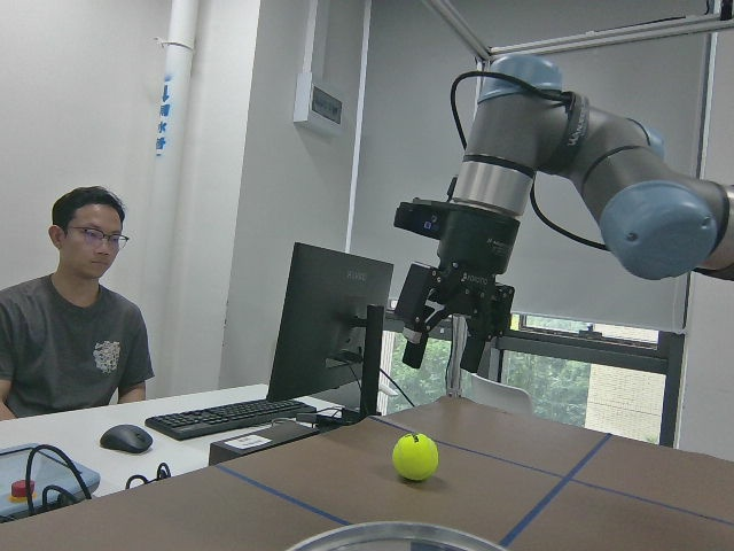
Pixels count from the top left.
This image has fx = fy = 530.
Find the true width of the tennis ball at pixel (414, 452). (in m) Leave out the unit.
0.065

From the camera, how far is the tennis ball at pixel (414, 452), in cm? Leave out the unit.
77.2

